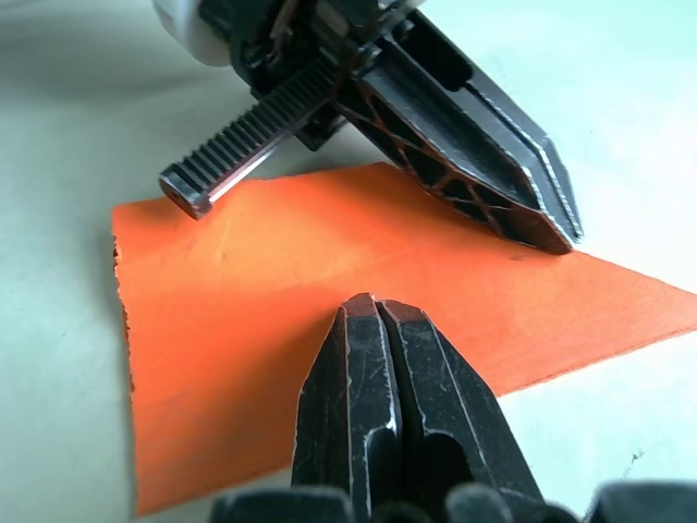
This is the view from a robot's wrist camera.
what's the real distance the paper airplane at (x=272, y=294) to the spot at (x=354, y=121)
5.2 cm

For the spot at (x=645, y=239) and the spot at (x=486, y=349), which is farther from the camera?
the spot at (x=645, y=239)

How far does the camera sit from the spot at (x=171, y=424)?
8.7 cm

hey which is further back, the spot at (x=572, y=493) or the spot at (x=101, y=224)
the spot at (x=101, y=224)

Pick the nearer of the spot at (x=107, y=436) and the spot at (x=354, y=121).
the spot at (x=107, y=436)

what is distance of the paper airplane at (x=272, y=294) to the camera
10.8 cm

